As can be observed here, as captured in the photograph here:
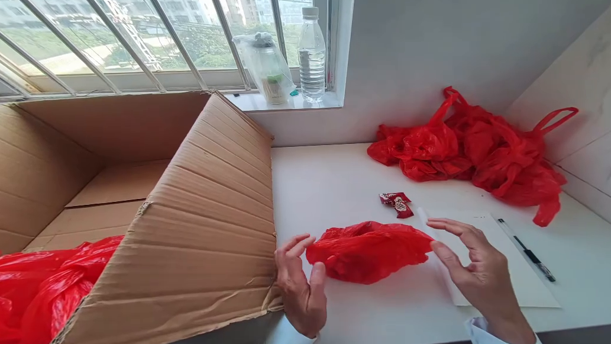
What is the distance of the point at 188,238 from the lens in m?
0.200

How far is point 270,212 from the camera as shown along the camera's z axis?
36.1 centimetres

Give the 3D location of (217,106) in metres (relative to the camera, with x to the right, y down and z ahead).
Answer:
(-0.175, -0.174, 0.404)

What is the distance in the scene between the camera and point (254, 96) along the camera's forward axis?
630mm

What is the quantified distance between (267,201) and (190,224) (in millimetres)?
173

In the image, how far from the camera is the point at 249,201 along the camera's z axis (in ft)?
1.065

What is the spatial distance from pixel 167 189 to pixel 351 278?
0.306 meters

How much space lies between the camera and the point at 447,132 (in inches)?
17.01

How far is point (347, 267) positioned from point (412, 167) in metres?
0.340

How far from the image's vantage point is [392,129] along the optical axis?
564 millimetres

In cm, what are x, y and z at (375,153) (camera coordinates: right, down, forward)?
(20.5, -7.0, 53.2)

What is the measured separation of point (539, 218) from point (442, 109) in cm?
36.8

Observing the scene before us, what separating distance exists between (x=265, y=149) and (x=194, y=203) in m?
0.312

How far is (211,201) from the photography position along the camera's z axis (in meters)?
0.250

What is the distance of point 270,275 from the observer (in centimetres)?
26.1

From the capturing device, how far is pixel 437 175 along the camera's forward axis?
0.463m

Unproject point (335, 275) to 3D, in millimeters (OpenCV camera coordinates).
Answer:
(50, 228, 296)
